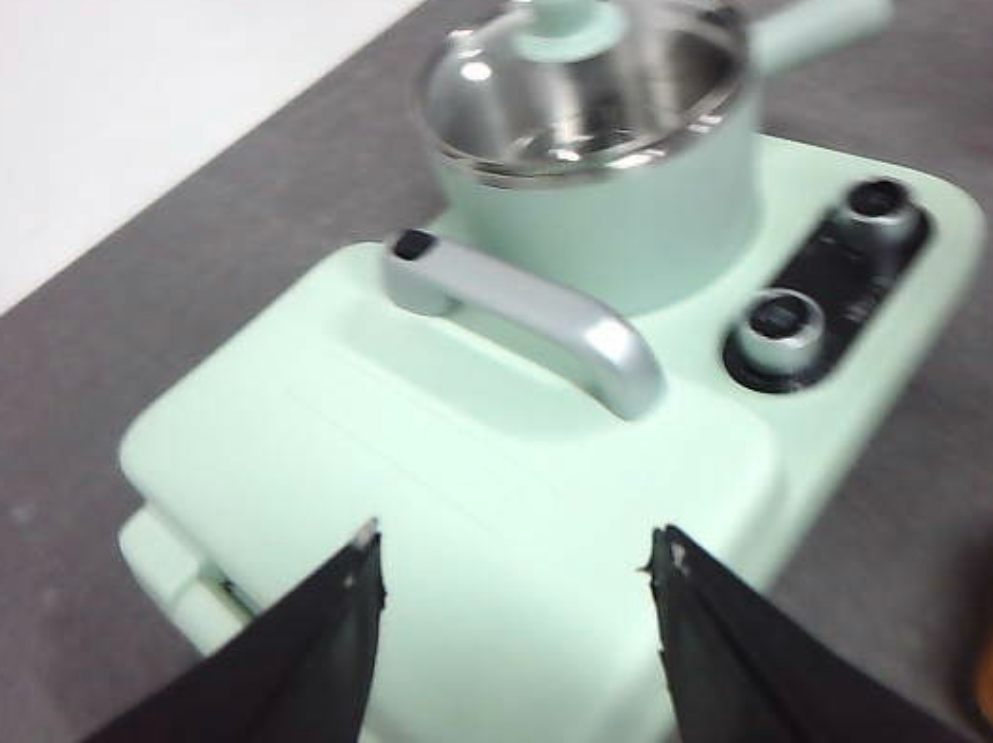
Planning a pinch grasp on the knob at x=782, y=322: how wide is it? Answer in a sentence.
I'd put it at 3.3 cm.

Quick one: depth of the knob at x=782, y=322? Tell me briefly.
Roughly 35.3 cm.

